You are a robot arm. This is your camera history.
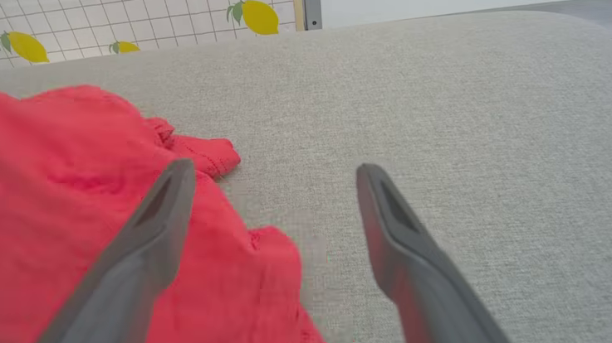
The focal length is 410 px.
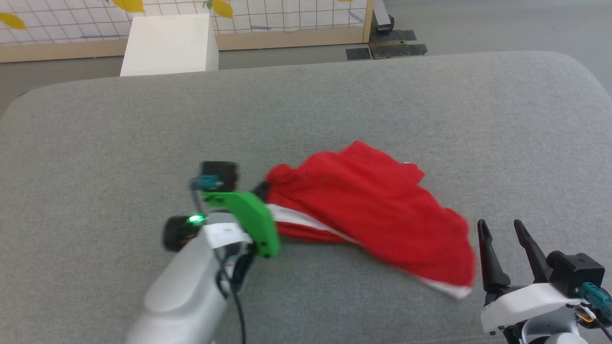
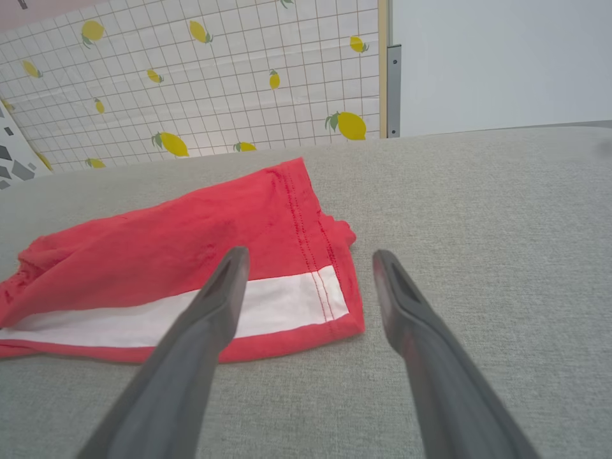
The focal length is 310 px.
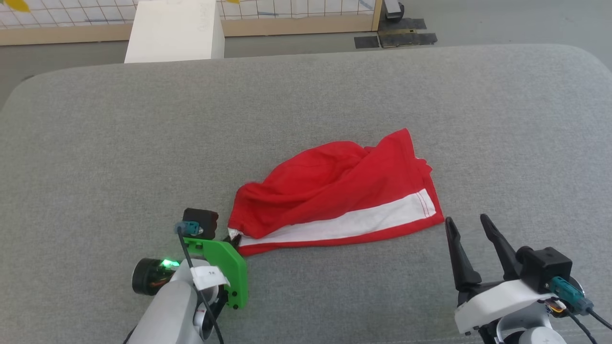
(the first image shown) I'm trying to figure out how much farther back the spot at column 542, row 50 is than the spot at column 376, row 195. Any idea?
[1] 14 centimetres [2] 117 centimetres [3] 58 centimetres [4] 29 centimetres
4
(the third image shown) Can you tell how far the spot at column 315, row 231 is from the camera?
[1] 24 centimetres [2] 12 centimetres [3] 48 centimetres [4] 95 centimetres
1
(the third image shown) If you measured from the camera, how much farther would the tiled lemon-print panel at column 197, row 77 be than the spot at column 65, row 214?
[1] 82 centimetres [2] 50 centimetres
2
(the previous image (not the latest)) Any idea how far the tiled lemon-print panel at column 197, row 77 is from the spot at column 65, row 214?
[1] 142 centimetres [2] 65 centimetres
2
